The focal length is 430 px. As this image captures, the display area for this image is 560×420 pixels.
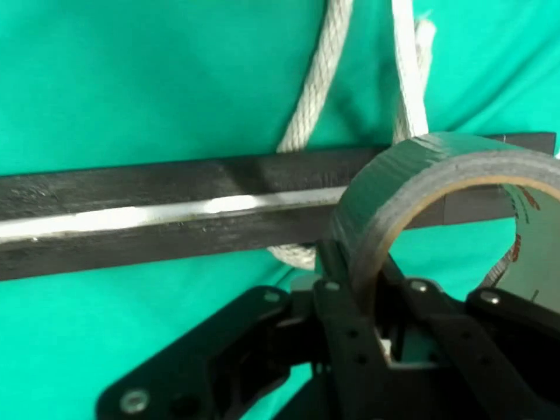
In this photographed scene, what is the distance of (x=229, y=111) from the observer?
0.31 m

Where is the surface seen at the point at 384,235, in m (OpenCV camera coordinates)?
(0.034, 0.008, 0.139)

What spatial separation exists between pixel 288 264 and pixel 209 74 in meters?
0.16

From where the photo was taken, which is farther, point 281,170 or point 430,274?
point 430,274

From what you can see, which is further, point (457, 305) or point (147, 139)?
point (147, 139)

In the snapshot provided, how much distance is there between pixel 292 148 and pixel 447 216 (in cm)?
14.1

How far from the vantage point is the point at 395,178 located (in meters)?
0.14

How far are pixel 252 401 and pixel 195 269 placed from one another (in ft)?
0.75

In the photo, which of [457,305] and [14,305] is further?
[14,305]

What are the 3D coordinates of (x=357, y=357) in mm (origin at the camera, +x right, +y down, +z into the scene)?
(16, 31, 90)

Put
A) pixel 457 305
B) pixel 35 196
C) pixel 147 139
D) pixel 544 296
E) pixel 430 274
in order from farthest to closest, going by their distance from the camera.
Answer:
1. pixel 430 274
2. pixel 147 139
3. pixel 35 196
4. pixel 544 296
5. pixel 457 305

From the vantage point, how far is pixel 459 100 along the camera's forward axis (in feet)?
1.15

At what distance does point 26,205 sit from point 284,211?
0.17 m

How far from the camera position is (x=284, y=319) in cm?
11.7

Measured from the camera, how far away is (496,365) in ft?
0.29

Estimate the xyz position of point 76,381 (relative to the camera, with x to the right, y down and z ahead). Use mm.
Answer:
(-164, 138, 342)

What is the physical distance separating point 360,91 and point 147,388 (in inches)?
11.31

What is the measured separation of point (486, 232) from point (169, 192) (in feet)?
0.92

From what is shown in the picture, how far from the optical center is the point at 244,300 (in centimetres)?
11.8

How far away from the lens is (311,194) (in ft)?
1.04

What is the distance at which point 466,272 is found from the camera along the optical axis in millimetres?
400

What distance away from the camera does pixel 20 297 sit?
306mm

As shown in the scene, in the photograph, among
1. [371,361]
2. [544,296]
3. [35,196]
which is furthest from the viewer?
[35,196]
